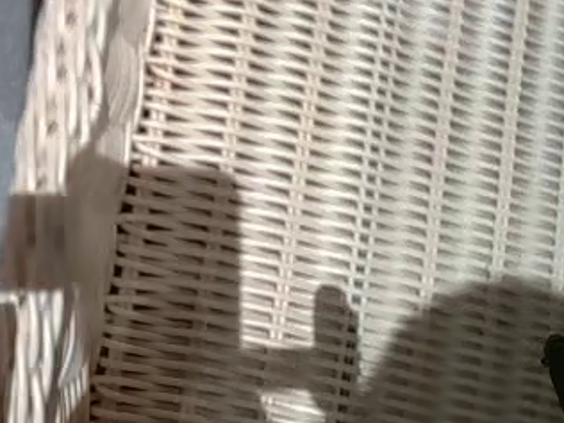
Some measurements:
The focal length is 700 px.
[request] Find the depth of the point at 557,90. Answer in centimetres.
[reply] 27.1 cm
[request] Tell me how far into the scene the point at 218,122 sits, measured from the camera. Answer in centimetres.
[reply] 22.8 cm
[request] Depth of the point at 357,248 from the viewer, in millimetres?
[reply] 239 mm
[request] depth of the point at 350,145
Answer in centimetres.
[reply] 24.4 cm
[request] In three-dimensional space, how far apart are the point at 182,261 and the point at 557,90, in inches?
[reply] 5.9 in
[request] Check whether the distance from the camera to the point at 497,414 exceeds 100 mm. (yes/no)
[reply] yes
